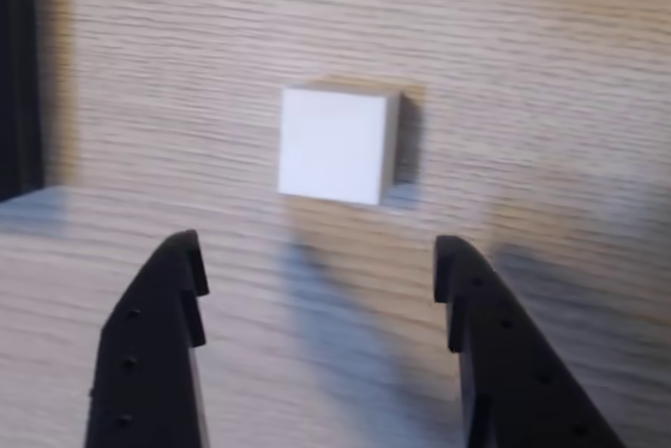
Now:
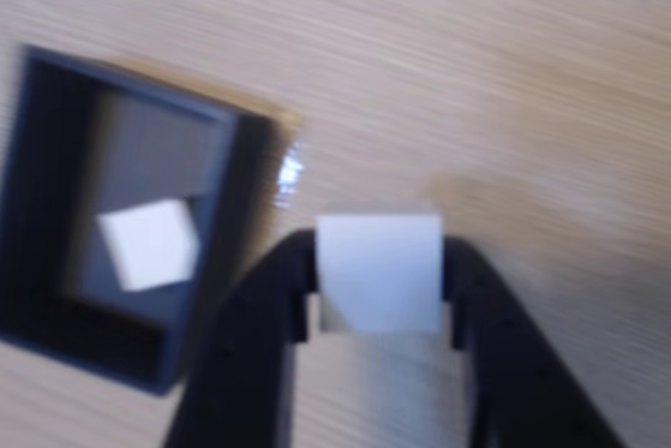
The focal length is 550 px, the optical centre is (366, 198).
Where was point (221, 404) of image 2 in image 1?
on the gripper
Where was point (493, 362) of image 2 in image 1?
on the gripper
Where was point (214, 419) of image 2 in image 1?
on the gripper
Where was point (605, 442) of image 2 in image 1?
on the gripper
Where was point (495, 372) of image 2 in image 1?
on the gripper
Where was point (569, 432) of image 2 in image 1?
on the gripper
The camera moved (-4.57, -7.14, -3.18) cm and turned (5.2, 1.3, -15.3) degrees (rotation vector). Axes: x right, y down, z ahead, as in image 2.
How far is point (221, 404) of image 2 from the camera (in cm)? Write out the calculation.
Match in image 1: it moves with the camera, so can't triangulate
Depth ≈ 7.6 cm
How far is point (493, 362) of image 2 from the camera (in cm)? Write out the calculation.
Match in image 1: it moves with the camera, so can't triangulate
Depth ≈ 8.5 cm
